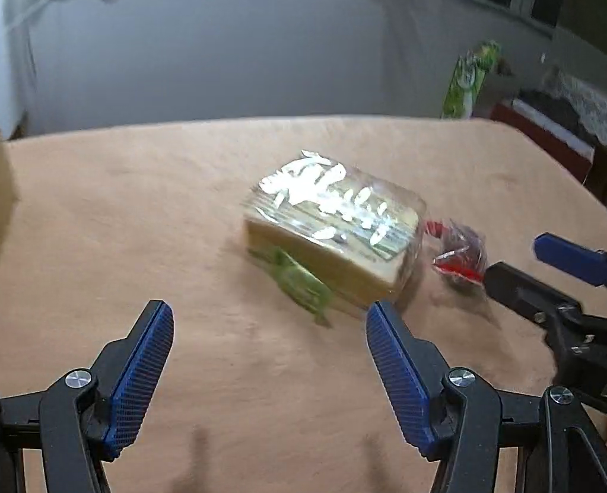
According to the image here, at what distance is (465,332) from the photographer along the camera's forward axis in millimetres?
216

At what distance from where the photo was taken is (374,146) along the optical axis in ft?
1.217

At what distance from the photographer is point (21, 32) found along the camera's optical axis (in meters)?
0.450

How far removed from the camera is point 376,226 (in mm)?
224

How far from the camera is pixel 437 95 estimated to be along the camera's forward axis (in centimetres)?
95.6

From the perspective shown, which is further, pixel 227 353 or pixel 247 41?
pixel 247 41

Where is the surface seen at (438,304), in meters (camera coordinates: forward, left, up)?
(0.230, -0.090, -0.040)

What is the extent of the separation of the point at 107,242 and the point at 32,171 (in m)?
0.130

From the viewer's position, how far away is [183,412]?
0.155 metres

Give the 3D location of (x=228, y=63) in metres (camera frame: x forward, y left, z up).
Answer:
(0.687, 0.154, 0.382)

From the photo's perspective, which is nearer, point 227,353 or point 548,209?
point 227,353

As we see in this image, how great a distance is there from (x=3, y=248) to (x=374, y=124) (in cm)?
39.7

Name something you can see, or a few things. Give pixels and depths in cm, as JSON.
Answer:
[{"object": "red packet", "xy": [458, 252], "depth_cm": 22.5}, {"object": "green wrapper", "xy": [298, 283], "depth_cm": 21.0}]

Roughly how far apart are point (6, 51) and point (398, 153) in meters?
0.703

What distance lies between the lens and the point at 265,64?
2.356 feet

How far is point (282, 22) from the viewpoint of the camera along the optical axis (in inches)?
26.11

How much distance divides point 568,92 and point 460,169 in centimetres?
110.1

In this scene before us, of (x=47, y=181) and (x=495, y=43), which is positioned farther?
(x=495, y=43)
